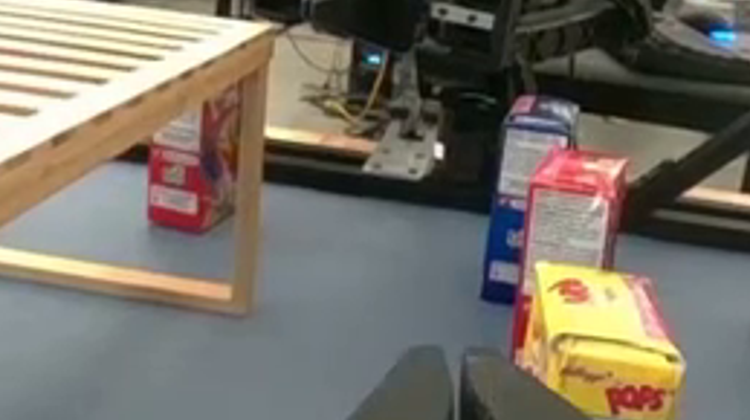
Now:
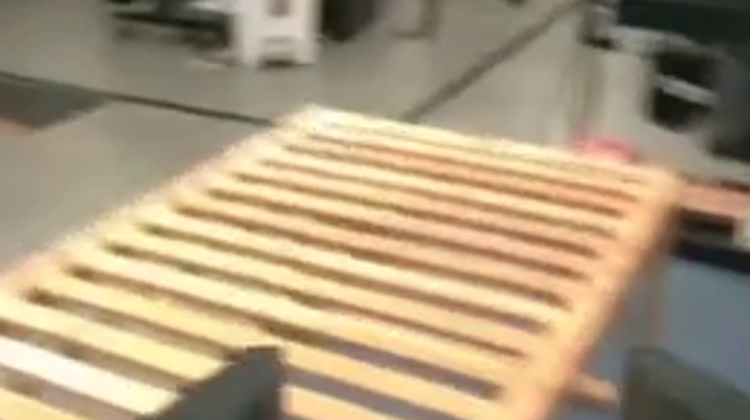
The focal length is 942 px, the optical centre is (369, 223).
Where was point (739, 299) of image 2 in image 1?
[362, 219]
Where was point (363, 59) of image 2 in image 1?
hidden
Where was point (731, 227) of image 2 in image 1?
[362, 160]
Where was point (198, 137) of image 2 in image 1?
out of view
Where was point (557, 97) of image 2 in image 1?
hidden
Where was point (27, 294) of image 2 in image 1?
out of view
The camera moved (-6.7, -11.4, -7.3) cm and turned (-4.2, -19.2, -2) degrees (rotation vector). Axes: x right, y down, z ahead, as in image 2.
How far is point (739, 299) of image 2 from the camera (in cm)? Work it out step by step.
In image 1: (362, 219)
Lens distortion: small
Corrected for the turn = (362, 219) rotated by (4.2, 19.2, 2) degrees = (691, 152)
Shift in y = 152 - 299 = -147 px
Pixels from centre = 152 - 223 = -71 px
Depth = (focal length · move down - pixels from centre · move ahead) / shift = (942 · (-11.4) - (-71) · (-7.3)) / (-147) = (-10738.8 - 518.3) / (-147) = -11257.1 / (-147) = 76.6 cm
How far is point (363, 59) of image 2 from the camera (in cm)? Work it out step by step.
In image 1: hidden, so can't triangulate
Depth by eye ≈ 447.8 cm
